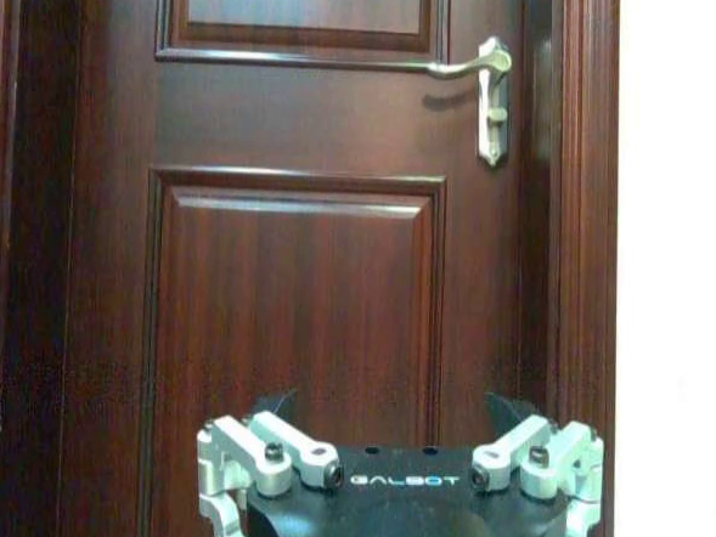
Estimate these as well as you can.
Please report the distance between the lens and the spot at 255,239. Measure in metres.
0.612 metres

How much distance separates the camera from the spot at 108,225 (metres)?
0.614 metres

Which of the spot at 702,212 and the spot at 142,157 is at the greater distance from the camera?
the spot at 142,157

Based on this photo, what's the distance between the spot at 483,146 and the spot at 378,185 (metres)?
0.165 metres

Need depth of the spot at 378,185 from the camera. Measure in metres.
0.607 metres

